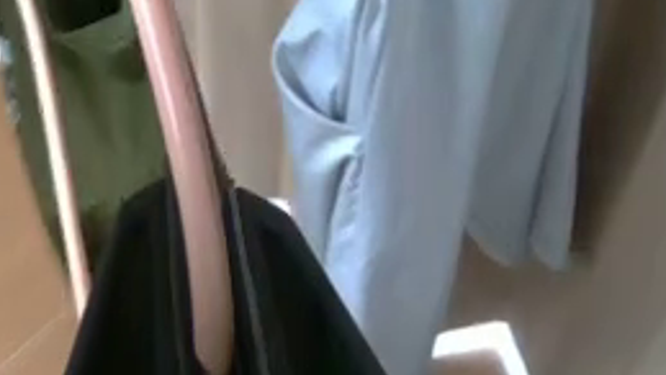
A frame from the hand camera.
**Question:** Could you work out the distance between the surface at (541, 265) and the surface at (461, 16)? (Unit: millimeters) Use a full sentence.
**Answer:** From the surface at (541, 265) to the surface at (461, 16) it is 658 mm.

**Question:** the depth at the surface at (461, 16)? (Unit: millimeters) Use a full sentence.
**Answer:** The camera sees the surface at (461, 16) at a depth of 469 mm.

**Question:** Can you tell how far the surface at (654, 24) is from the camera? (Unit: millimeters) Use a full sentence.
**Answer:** The distance from the camera to the surface at (654, 24) is 795 mm.

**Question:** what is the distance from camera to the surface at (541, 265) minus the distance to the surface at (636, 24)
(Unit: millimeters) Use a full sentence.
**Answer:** From the camera, the surface at (541, 265) is more distant than the surface at (636, 24) by 270 mm.

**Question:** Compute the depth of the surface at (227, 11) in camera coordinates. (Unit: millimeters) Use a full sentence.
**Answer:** Along the camera's viewing axis, the surface at (227, 11) is 1059 mm out.

